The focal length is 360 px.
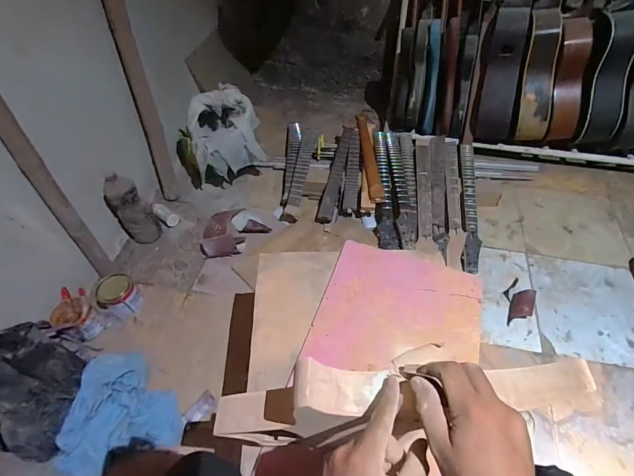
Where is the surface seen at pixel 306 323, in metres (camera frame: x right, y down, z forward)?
(-0.019, 0.179, 0.746)

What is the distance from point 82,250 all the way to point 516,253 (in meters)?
1.526

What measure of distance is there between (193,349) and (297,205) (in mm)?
616

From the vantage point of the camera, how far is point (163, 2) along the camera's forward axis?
138.6 cm

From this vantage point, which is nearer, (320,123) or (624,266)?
(624,266)

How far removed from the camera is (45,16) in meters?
1.006

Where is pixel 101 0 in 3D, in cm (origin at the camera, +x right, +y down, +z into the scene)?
(-66.1, -73.2, 115.8)

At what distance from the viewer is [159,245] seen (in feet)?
4.559

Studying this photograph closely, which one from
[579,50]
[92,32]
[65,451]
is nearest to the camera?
[65,451]

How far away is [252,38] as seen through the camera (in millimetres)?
1883

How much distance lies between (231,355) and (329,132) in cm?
117.3

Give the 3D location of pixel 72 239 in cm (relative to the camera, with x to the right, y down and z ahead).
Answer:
(-78.9, 0.6, 122.6)

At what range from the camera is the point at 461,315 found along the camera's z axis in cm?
73.5

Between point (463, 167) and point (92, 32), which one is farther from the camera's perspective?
point (463, 167)

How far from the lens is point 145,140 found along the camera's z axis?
4.611ft

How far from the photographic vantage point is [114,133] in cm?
128.1

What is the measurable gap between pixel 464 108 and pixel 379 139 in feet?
1.378

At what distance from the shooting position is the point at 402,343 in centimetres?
69.6

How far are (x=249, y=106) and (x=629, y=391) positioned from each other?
62.33 inches

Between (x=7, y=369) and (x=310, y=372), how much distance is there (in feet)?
2.797

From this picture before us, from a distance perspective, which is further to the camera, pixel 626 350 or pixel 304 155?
pixel 304 155

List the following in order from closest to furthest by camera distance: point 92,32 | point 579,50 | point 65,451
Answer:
1. point 65,451
2. point 92,32
3. point 579,50

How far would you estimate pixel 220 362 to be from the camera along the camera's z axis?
1.140 metres
